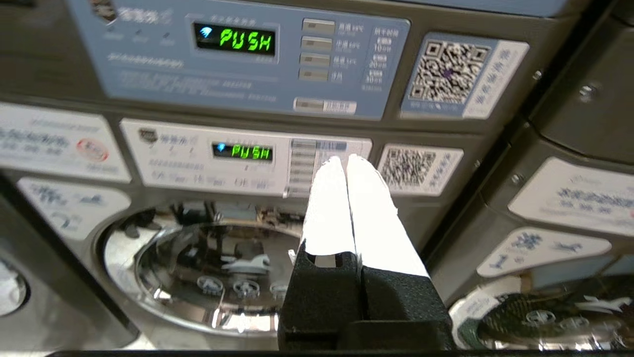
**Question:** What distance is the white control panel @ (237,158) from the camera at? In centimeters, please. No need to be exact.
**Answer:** approx. 38 centimeters

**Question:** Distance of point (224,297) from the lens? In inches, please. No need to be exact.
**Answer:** approx. 27 inches

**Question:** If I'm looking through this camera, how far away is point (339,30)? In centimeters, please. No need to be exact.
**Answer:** approx. 27 centimeters

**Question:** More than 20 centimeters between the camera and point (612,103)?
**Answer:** yep

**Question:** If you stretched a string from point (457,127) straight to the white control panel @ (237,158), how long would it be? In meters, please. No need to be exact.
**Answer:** approx. 0.25 meters

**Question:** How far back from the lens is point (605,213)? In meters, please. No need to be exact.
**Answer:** approx. 0.42 meters

